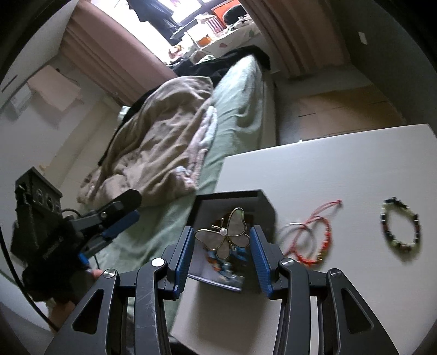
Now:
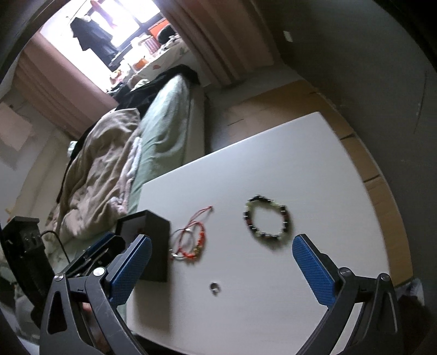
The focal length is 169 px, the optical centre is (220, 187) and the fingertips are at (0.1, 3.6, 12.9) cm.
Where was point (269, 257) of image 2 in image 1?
[400, 269]
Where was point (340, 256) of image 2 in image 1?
out of view
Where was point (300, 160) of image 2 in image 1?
[422, 169]
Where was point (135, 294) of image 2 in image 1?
[198, 298]
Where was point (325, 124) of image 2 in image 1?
[434, 138]
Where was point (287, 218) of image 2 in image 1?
[418, 229]
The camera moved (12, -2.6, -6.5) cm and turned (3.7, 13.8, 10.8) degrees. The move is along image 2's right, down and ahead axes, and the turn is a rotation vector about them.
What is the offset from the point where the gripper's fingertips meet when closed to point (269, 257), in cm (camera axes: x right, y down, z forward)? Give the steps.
Same point in image 1: (400, 269)
Lens distortion: too large to triangulate
Estimated depth: about 18.5 cm
Right of the camera: about 5.9 cm
Down from the camera: about 8.3 cm
Offset = (right, down, depth) - fingertips = (5.9, 8.3, 18.5) - (0.1, 3.6, 12.9) = (5.8, 4.7, 5.6) cm
Would the fingertips close on that exact spot? no
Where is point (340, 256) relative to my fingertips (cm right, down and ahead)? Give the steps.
Same point in image 1: out of view, so can't triangulate
Estimated depth: about 13.9 cm
Right of the camera: about 13.2 cm
Down from the camera: about 7.6 cm
Offset = (right, down, depth) - fingertips = (13.2, 7.6, 13.9) - (0.1, 3.6, 12.9) = (13.1, 4.0, 1.0) cm
Would the fingertips close on that exact spot? no
